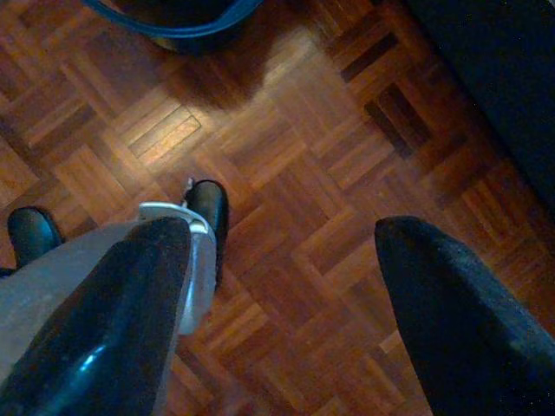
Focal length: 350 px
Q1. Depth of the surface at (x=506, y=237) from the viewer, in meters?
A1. The surface at (x=506, y=237) appears at a camera distance of 0.696 meters.

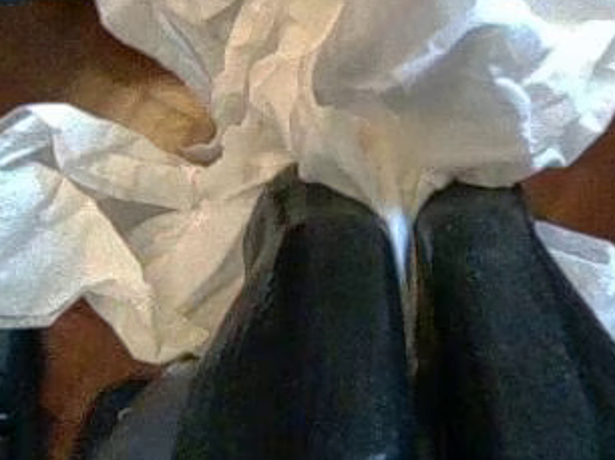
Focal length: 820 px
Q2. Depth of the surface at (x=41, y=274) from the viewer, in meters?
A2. The surface at (x=41, y=274) appears at a camera distance of 0.111 meters.

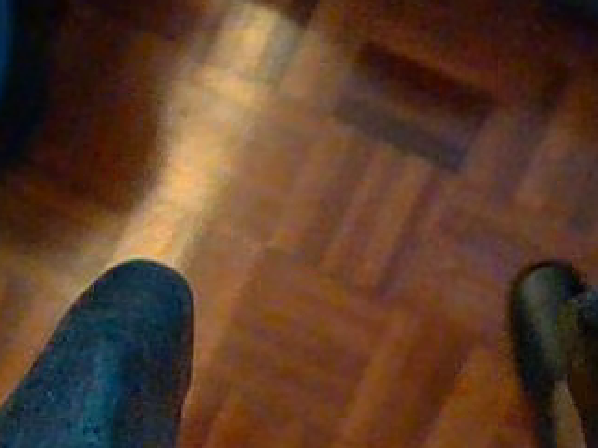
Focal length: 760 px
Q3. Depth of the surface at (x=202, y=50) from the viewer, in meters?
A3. The surface at (x=202, y=50) appears at a camera distance of 0.664 meters.

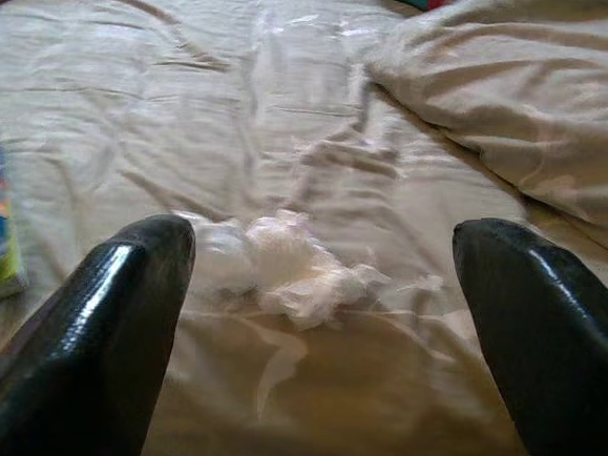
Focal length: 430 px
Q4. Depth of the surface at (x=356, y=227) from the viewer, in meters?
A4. The surface at (x=356, y=227) appears at a camera distance of 0.353 meters.

